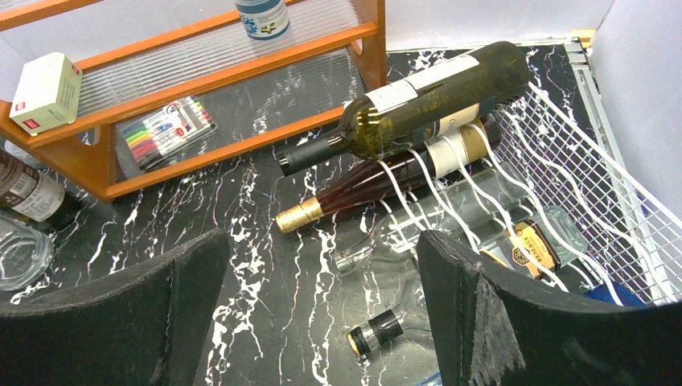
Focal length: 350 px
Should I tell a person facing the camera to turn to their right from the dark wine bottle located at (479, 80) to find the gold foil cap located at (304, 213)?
yes

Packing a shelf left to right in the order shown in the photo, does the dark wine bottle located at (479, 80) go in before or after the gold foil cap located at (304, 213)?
after

